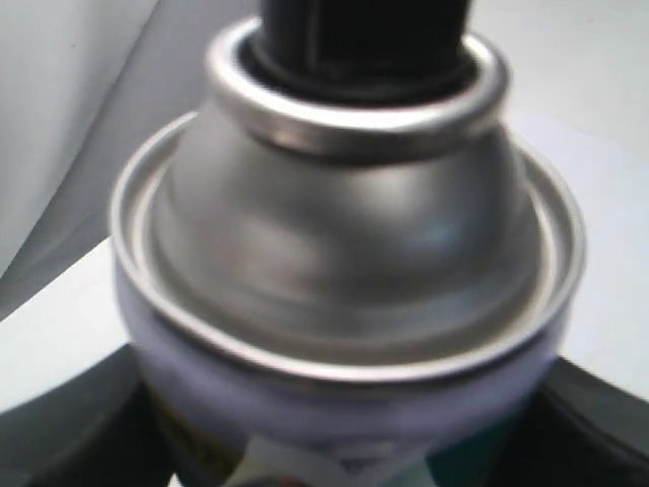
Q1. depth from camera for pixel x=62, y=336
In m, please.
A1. 0.514 meters

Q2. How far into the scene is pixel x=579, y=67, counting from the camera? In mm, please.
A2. 464 millimeters

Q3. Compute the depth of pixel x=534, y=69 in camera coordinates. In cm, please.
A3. 48.0 centimeters

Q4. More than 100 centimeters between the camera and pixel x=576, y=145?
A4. no

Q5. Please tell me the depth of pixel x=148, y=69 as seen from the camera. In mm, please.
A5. 761 millimeters

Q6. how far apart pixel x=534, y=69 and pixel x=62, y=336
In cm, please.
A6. 53.7 centimeters

